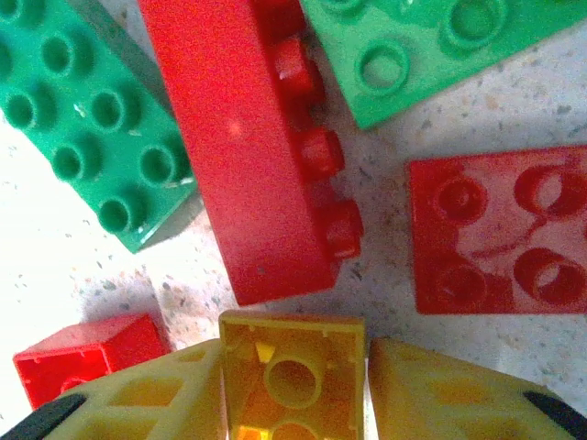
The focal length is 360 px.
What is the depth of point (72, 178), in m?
0.081
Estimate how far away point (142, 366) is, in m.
0.074
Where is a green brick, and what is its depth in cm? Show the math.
Location: (83, 91)
Endpoints: (40, 151), (145, 56)
Span in pixels = √((145 - 40)² + (151 - 56)²) = 142 px
Physical span ≈ 3.4 cm
Distance = focal length × physical span / span in pixels = 360 × 3.4 / 142 = 8.6 cm
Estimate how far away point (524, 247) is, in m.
0.067
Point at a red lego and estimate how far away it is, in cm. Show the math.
Location: (500, 219)
Endpoints: (498, 154), (498, 313)
Span in pixels = 313 - 154 = 159 px
Physical span ≈ 3.1 cm
Distance = focal length × physical span / span in pixels = 360 × 3.1 / 159 = 7.0 cm
